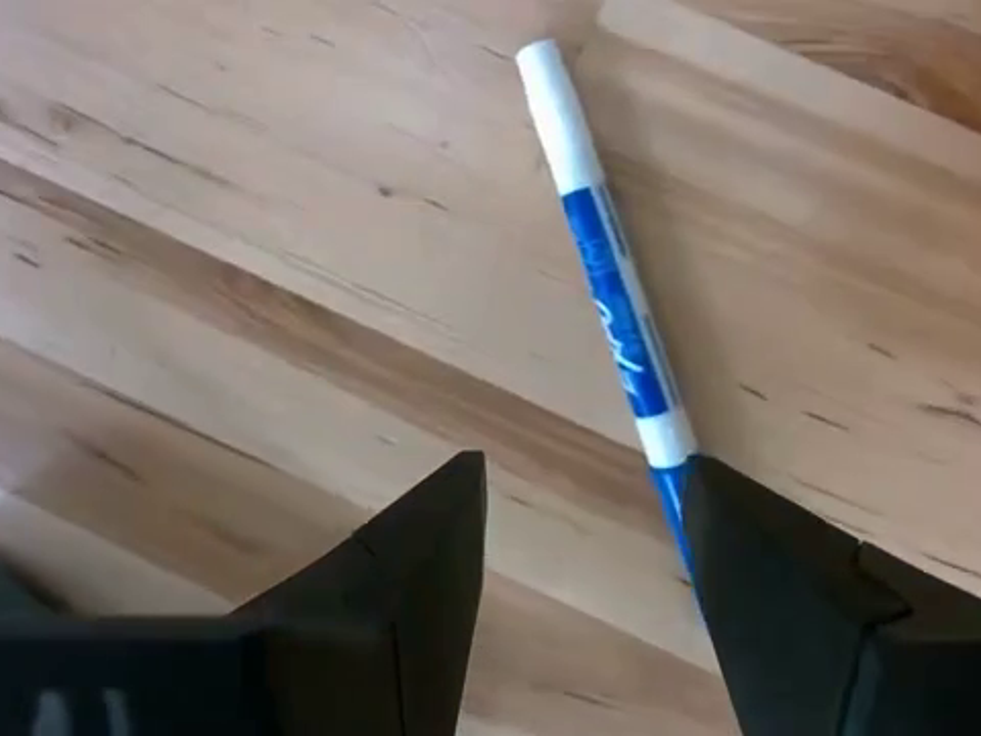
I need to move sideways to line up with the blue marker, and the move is 0.7 cm to the left.
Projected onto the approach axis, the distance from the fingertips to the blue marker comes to 4.4 cm.
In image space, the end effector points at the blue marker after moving up.
